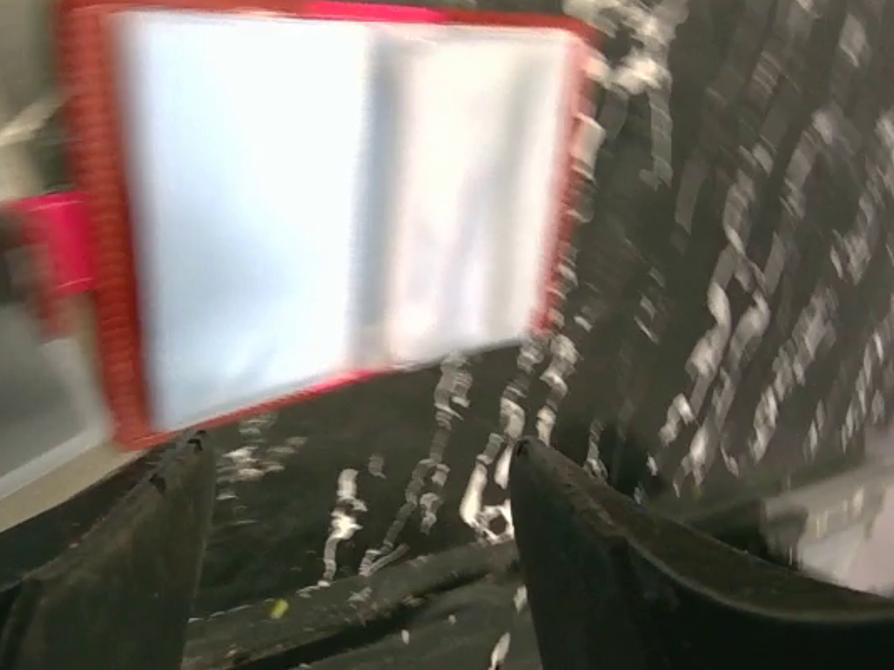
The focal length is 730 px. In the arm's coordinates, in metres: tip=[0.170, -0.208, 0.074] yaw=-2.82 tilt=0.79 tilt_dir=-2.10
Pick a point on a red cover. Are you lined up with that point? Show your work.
Red cover: pixel (89, 4)
Spot straight below the gripper: (239, 369)
Gap right in the picture: about -0.027 m
Gap up in the picture: about 0.085 m
Picture right, in the arm's axes = (cos(yaw), sin(yaw)) = (cos(-2.82), sin(-2.82)) = (-0.949, -0.316)
Picture up, in the arm's axes = (-sin(yaw), cos(yaw)) = (0.316, -0.949)
Move = gap right * picture right + gap up * picture up = -0.027 * (-0.949, -0.316) + 0.085 * (0.316, -0.949) = (0.052, -0.072) m
Target = tip + move = (0.170, -0.208) + (0.052, -0.072) = (0.222, -0.280) m
Distance to move = sqrt(0.052^2 + (-0.072)^2) = 0.089 m
Lined up (within 0.02 m)? 0.089 >= 0.02, so no
